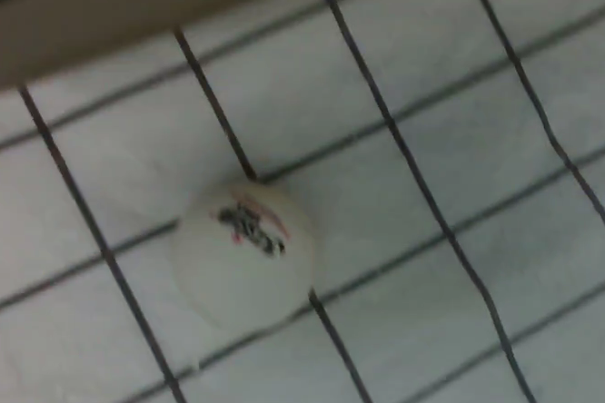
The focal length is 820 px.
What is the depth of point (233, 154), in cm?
25.3
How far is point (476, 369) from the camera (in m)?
0.259
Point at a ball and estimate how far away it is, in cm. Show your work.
Position in the image: (246, 243)
Opposite edges: (228, 186), (261, 327)
Span in pixels = sqrt((261 - 228)^2 + (327 - 186)^2) = 145 px
Physical span ≈ 3.9 cm
Distance from the camera = focal length * physical span / span in pixels = 820 * 3.9 / 145 = 22.1 cm
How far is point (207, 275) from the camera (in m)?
0.214
